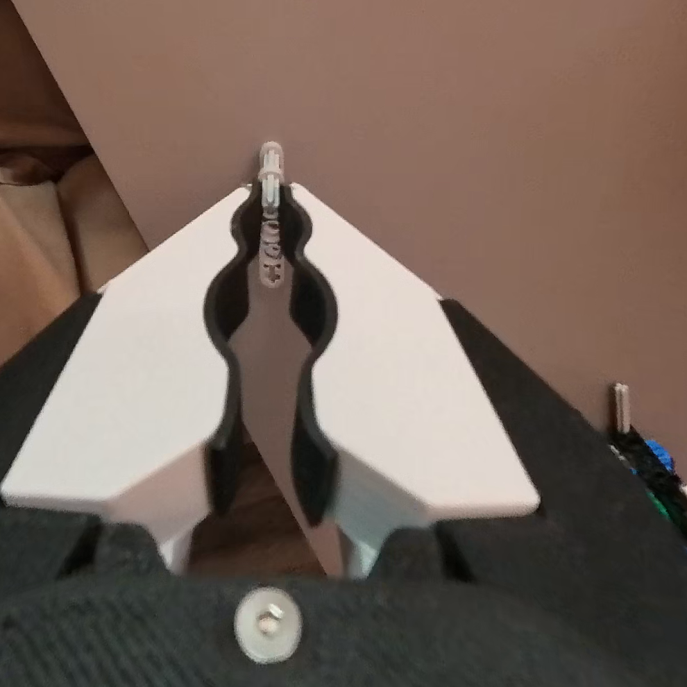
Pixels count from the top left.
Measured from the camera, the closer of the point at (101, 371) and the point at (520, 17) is the point at (101, 371).
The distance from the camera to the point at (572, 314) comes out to 225 mm.
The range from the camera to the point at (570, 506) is 72 mm.
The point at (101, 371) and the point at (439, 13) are 140 mm apart.
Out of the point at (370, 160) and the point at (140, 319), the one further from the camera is the point at (370, 160).
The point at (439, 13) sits 152 mm from the camera.
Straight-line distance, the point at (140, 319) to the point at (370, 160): 114 mm.
